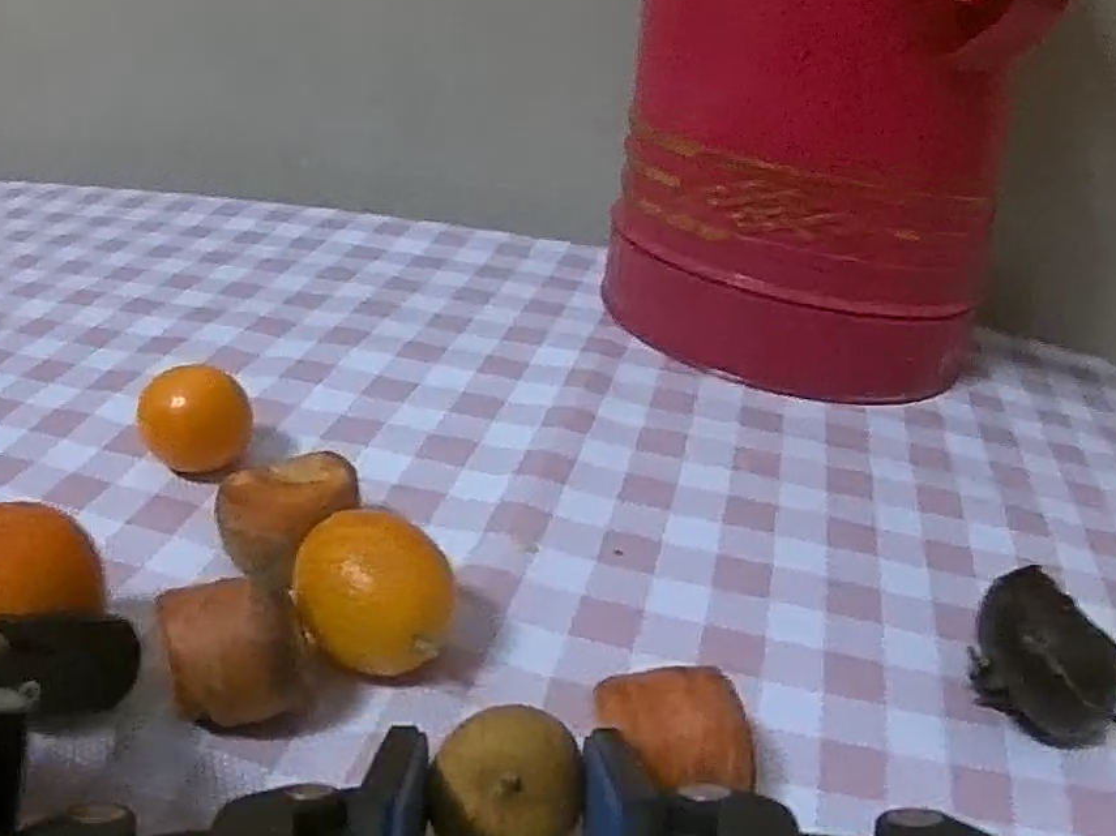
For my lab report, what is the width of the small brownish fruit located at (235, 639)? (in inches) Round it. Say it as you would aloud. One inch
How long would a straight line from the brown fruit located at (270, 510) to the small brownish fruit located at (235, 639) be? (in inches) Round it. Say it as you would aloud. Two inches
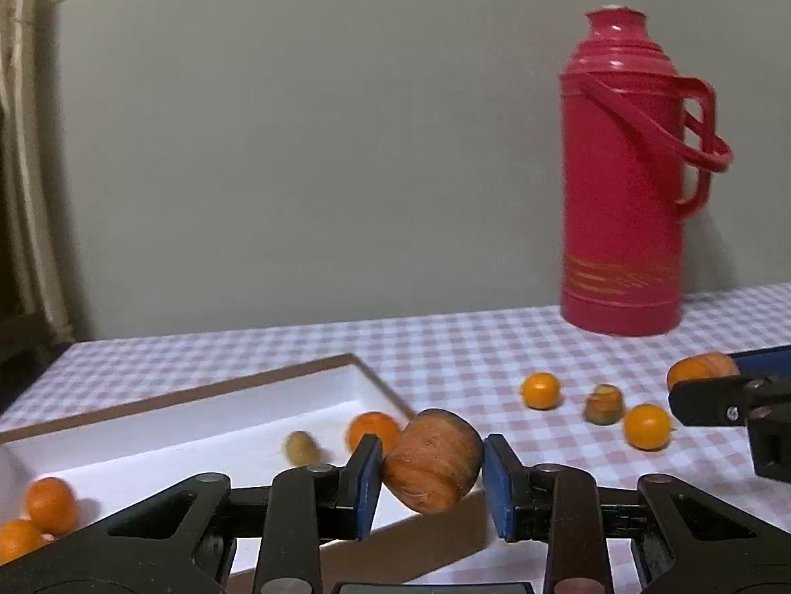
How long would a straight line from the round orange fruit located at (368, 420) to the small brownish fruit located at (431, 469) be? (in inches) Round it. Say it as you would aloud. Eight inches
